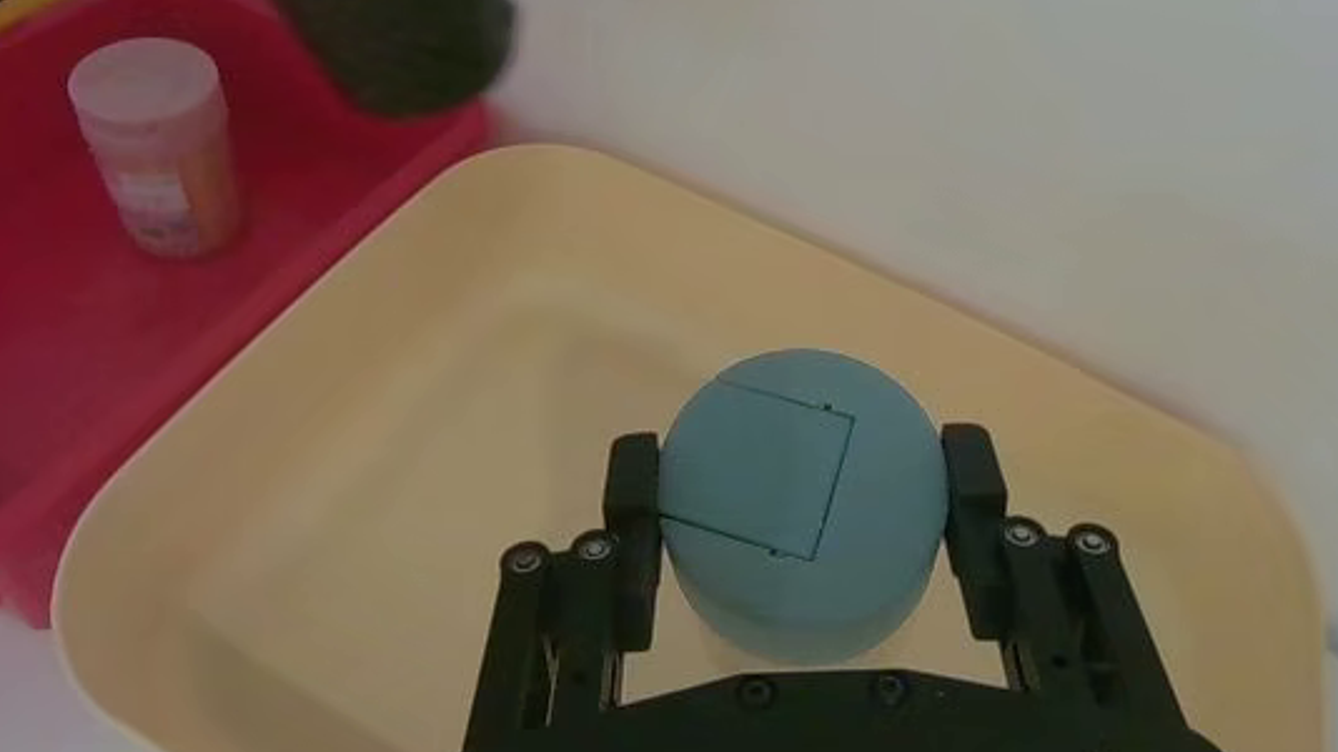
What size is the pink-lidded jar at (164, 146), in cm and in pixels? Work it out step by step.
Physical span ≈ 8.9 cm
Edges: (129, 41), (201, 255)
Span in pixels = √((201 − 129)² + (255 − 41)²) = 226 px
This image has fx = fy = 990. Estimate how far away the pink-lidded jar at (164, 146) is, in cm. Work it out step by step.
Distance = focal length × physical span / span in pixels = 990 × 8.9 / 226 = 39.0 cm
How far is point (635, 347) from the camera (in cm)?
42.9
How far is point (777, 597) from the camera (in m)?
0.153
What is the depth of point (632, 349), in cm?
42.9
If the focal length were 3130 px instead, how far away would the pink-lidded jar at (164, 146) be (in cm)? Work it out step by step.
Distance = focal length × physical span / span in pixels = 3130 × 8.9 / 226 = 123.3 cm
